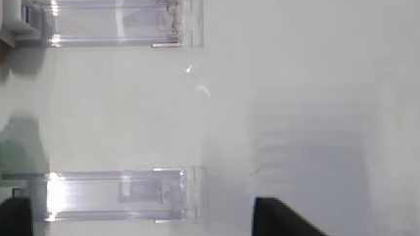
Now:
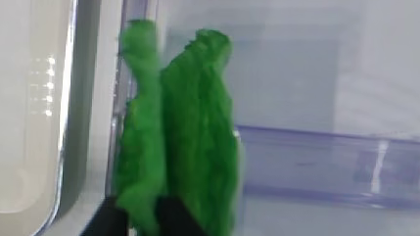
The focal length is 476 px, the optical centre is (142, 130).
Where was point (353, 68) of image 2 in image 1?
[106, 128]
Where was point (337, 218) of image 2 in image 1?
[111, 230]
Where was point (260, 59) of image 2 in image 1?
[48, 129]
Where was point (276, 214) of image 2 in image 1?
[70, 232]
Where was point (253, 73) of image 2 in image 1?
[44, 138]
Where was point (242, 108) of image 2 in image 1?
[39, 161]
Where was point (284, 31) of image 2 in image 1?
[60, 110]
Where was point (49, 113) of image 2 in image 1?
out of view
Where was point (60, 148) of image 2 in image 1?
out of view
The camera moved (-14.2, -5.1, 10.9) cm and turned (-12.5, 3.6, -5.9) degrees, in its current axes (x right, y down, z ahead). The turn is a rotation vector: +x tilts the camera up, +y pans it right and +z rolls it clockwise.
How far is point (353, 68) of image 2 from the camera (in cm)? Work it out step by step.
Same point in image 1: (106, 128)
Lens distortion: small
Without the rotation = (106, 128) rotated by (12.5, -3.6, 5.9) degrees = (80, 17)
Disparity in x = 80 - 353 = -273 px
Pixels from centre = 80 - 142 = -62 px
Depth = (focal length * move right - pixels from centre * move ahead) / disparity = (476 * (-14.2) - (-62) * 10.9) / (-273) = (-6759.2 - (-675.8)) / (-273) = -6083.4 / (-273) = 22.3 cm
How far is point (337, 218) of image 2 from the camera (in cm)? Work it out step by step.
Same point in image 1: (111, 230)
Lens distortion: small
Without the rotation = (111, 230) rotated by (12.5, -3.6, 5.9) degrees = (77, 120)
Disparity in x = 77 - 337 = -260 px
Pixels from centre = 77 - 142 = -65 px
Depth = (focal length * move right - pixels from centre * move ahead) / disparity = (476 * (-14.2) - (-65) * 10.9) / (-260) = (-6759.2 - (-708.5)) / (-260) = -6050.7 / (-260) = 23.3 cm
